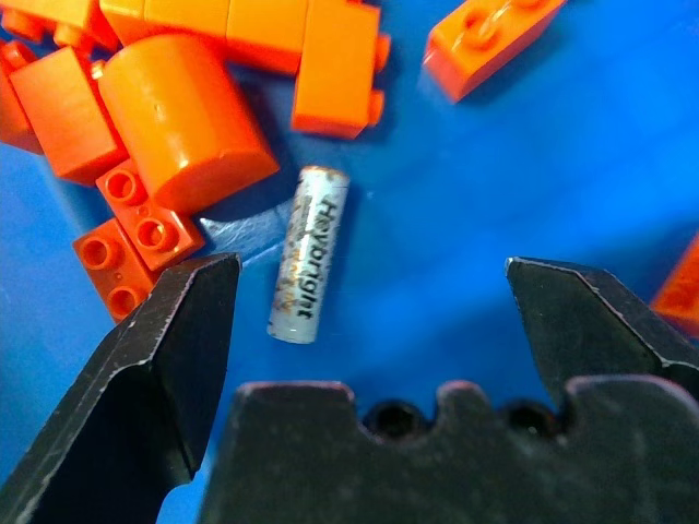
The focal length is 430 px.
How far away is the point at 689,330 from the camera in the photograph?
109 mm

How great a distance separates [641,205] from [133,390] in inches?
5.22

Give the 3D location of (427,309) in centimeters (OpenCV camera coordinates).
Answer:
(2.3, 1.3, 12.0)

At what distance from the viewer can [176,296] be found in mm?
70

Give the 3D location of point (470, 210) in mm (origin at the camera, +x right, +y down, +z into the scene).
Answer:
(35, -14, 121)

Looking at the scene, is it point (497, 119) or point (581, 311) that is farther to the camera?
point (497, 119)

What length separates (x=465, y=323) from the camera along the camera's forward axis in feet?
0.393

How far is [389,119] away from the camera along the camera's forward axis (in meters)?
0.122

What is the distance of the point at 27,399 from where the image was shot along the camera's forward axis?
0.386ft

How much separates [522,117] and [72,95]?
0.120 metres

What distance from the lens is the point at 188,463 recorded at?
6.8 centimetres

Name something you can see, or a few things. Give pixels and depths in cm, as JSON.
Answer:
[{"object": "battery", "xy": [308, 254], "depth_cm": 10.8}, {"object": "blue bin", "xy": [524, 164], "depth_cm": 12.1}, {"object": "rounded orange block", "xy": [188, 109], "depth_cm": 9.4}]

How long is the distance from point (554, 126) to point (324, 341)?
0.089 meters

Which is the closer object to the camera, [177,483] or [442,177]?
[177,483]

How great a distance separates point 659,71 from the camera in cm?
12.1

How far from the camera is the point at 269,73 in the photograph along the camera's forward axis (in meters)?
0.121

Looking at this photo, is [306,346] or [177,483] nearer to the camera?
[177,483]

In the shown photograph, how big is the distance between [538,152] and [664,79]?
4.1 cm
